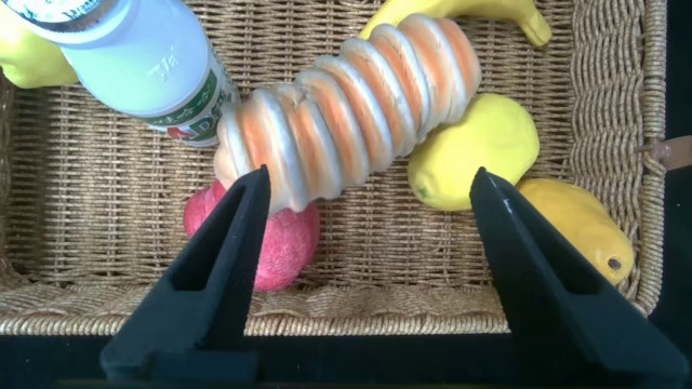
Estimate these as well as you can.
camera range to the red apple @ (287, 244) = 19.2 centimeters
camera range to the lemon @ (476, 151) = 19.2 centimeters
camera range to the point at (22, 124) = 22.3 centimeters
